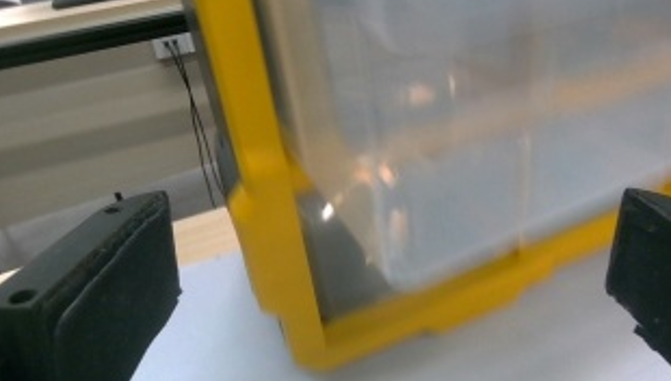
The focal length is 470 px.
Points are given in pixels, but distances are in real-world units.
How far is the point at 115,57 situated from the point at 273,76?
1066mm

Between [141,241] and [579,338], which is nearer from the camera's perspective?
[141,241]

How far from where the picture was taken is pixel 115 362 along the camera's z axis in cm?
7.5

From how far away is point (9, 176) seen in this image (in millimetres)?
1107

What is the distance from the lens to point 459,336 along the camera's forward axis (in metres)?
0.249

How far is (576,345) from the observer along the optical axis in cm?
23.5

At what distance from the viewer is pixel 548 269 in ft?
0.870

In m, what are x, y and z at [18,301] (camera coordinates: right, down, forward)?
(-0.042, 0.015, 0.062)

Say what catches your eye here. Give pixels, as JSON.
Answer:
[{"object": "drawer", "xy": [490, 104]}]

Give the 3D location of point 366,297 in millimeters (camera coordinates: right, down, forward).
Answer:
(16, 55, 245)

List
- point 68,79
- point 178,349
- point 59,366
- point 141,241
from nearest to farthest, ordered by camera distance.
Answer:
point 59,366, point 141,241, point 178,349, point 68,79

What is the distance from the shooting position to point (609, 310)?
25.0 centimetres

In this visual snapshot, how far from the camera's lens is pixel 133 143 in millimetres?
1183

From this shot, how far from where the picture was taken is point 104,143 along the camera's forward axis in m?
1.156

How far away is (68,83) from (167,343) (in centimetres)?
99.9

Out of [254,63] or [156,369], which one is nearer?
[254,63]

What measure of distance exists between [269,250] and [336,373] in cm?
8.8

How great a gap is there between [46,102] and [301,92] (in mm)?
1124
